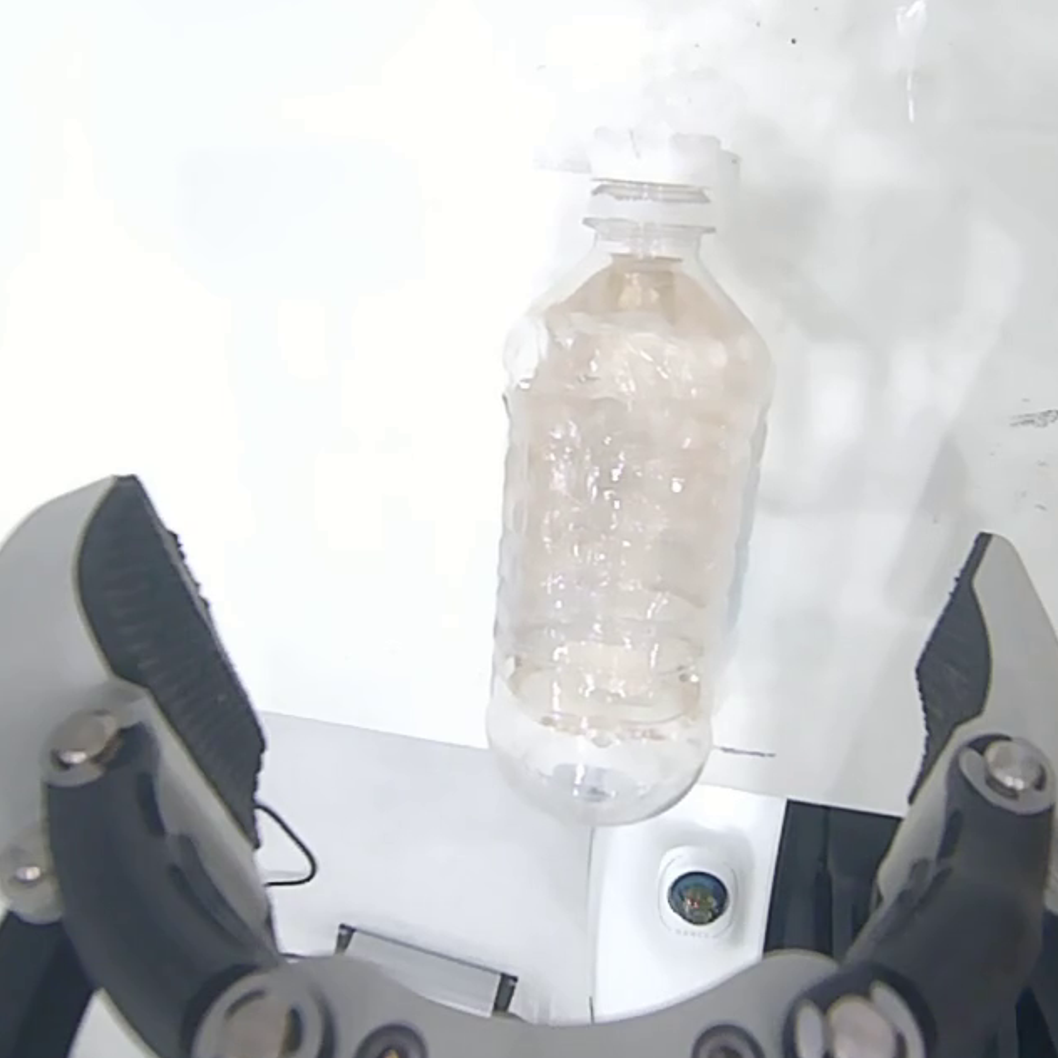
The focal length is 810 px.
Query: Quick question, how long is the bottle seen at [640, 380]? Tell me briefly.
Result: The physical length of the bottle seen at [640, 380] comes to roughly 6.9 inches.
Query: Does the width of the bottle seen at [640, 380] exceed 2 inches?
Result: yes
